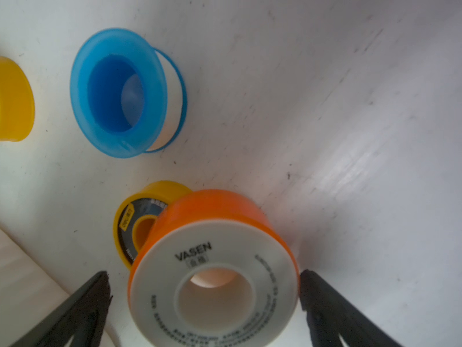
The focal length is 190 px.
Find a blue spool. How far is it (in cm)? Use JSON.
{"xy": [125, 109], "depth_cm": 11.2}
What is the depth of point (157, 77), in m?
0.082
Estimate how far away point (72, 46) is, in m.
0.117
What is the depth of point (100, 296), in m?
0.087
